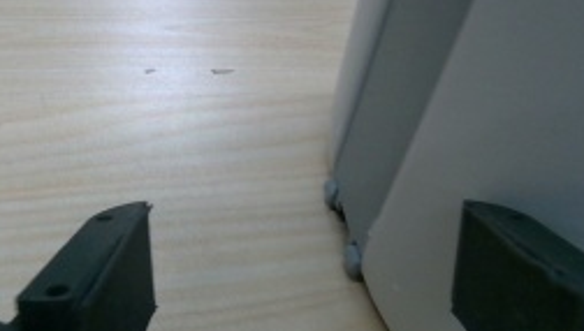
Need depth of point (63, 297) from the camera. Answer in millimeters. Roughly 66 millimeters.
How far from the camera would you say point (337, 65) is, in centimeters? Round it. Roughly 26 centimeters.
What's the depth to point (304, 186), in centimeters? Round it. Roughly 20 centimeters.
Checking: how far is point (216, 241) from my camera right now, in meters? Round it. Roughly 0.17 meters.
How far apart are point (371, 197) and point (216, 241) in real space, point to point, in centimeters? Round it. Roughly 6 centimeters.
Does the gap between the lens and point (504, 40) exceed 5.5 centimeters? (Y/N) Y.
